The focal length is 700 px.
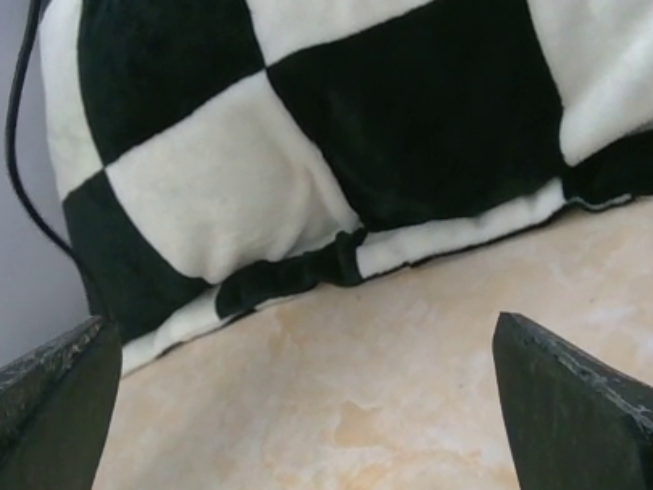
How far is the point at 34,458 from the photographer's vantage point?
0.10 m

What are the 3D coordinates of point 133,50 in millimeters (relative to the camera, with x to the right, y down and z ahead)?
(-125, -126, 448)

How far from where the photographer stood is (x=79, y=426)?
0.400 ft

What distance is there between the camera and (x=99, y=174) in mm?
487

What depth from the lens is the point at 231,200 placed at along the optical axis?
464mm

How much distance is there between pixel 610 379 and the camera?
0.11 metres

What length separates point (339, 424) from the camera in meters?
0.40

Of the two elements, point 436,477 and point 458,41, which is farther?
point 458,41

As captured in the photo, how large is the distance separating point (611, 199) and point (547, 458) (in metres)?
0.30

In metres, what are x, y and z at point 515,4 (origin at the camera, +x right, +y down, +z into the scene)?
(0.097, -0.124, 0.355)

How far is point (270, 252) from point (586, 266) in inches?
8.81

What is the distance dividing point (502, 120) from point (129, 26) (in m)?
0.24

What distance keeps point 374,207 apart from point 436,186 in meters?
0.05

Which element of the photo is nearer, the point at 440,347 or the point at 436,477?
the point at 436,477

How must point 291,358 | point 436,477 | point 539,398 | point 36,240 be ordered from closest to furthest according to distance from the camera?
point 539,398 → point 436,477 → point 291,358 → point 36,240

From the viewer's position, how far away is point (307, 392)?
17.21 inches

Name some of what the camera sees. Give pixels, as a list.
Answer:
- thin black cable (20,84)

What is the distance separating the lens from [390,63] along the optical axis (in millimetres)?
389
